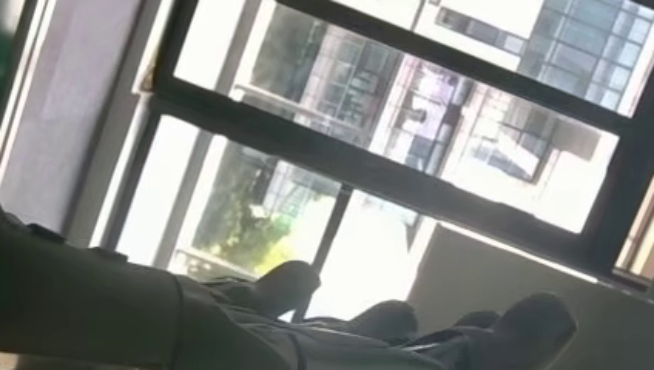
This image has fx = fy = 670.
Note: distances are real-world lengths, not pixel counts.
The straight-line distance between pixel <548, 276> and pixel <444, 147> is 0.65 metres.
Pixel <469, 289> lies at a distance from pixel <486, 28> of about 1.05 metres.
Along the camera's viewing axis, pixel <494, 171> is 2.64 metres out.
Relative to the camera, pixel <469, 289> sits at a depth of 2.58 metres.
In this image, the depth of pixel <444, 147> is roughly 2.67 metres.
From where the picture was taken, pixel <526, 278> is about 2.54 metres away.
